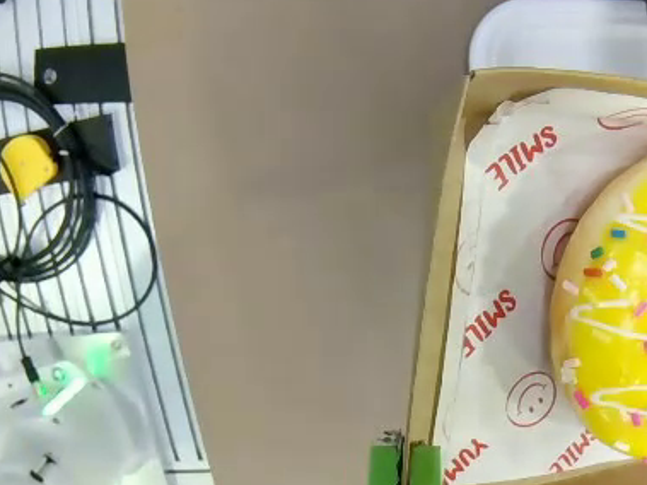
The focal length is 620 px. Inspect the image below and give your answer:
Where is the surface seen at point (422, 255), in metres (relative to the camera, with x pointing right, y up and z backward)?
(0.073, -0.009, -0.451)

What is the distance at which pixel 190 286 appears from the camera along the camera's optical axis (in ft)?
1.555

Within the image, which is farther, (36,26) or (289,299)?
(36,26)

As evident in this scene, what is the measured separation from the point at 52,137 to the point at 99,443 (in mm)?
320

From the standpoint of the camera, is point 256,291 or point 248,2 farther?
point 256,291

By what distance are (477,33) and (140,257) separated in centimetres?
40.7

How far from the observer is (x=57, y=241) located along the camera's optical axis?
619 millimetres

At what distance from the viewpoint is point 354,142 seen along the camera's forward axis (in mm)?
435

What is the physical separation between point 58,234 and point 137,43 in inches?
10.76

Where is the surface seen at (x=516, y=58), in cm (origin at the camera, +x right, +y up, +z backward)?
(12.9, 12.8, -39.7)

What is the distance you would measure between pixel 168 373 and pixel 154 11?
397mm

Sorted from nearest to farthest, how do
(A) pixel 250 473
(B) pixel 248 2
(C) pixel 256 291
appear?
(B) pixel 248 2
(C) pixel 256 291
(A) pixel 250 473

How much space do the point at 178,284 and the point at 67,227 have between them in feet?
0.707

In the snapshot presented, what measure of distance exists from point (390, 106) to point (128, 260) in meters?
0.340

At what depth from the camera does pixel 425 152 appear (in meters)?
0.432

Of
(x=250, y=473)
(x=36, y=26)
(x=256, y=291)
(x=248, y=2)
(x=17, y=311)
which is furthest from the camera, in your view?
(x=17, y=311)

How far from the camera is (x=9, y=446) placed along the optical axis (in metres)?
0.541

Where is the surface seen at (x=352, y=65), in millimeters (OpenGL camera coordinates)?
(19, 124, -421)

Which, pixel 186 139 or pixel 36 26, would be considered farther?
pixel 36 26

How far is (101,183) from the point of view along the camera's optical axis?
1.993 feet

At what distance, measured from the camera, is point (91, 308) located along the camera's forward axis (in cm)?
64.6

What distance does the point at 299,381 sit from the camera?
0.487m

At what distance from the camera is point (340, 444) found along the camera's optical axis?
50.0cm
